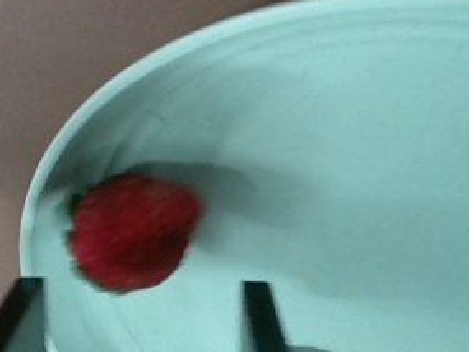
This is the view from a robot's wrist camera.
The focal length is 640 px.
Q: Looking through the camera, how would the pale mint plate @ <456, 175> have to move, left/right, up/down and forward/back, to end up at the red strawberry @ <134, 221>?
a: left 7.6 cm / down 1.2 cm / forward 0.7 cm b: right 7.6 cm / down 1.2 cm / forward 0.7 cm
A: a
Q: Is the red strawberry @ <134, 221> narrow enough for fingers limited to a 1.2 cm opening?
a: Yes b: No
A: b
